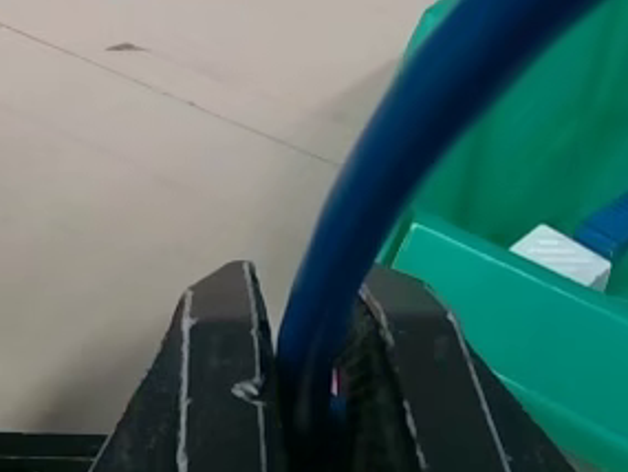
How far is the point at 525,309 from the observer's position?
0.17 metres

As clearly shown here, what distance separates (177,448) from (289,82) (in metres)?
0.24

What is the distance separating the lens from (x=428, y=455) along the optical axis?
66mm

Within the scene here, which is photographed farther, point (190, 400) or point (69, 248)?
point (69, 248)

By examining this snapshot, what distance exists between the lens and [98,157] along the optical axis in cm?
25.6

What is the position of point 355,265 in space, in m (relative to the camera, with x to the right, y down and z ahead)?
(0.003, 0.002, 0.071)

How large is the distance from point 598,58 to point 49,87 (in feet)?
0.56

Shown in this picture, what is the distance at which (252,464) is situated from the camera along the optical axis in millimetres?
64

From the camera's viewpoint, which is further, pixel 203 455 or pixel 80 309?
pixel 80 309

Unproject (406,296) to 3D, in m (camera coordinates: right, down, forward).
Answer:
(0.009, 0.006, 0.083)

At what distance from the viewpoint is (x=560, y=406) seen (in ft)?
0.53

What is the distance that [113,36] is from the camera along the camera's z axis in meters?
0.32

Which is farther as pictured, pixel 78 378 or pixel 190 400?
pixel 78 378

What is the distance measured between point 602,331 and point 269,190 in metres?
0.11

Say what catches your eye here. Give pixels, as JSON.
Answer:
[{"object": "blue cable", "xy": [507, 43]}]

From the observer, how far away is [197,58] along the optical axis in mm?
306

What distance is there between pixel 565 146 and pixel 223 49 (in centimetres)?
12.8

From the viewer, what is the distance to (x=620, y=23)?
0.25m
